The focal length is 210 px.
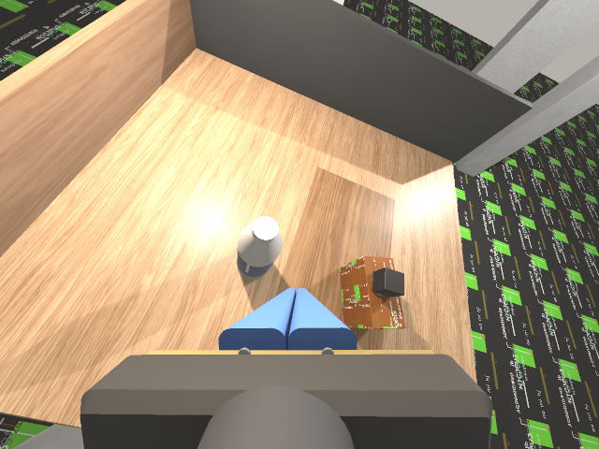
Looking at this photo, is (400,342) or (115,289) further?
(400,342)

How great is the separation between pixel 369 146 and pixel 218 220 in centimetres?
46.9

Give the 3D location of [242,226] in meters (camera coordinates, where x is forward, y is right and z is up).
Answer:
(0.427, -0.112, -0.005)

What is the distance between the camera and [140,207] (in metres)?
0.389

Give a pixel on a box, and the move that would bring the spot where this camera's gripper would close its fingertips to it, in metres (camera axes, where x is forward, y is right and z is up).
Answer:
(365, 300), offset (0.170, 0.108, -0.067)

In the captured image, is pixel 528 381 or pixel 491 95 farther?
pixel 528 381

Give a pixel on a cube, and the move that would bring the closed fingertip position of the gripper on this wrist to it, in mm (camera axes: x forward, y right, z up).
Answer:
(388, 282), offset (143, 134, -31)

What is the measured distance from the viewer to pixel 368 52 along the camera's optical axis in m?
0.507

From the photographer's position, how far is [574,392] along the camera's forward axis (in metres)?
1.260

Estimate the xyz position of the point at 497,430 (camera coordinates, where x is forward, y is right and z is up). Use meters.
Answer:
(1.054, 0.972, -1.013)

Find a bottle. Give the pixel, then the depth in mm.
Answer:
(258, 249), 268 mm

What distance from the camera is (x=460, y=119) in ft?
1.923

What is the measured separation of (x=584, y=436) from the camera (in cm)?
116.7

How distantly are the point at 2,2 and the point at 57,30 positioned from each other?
0.326m

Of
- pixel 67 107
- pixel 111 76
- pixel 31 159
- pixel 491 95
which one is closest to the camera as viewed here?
pixel 31 159

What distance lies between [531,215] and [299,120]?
2357mm

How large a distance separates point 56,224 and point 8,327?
5.93 inches

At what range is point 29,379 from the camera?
272 millimetres

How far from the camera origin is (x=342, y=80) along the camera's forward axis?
0.574 metres

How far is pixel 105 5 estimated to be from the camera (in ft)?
4.818
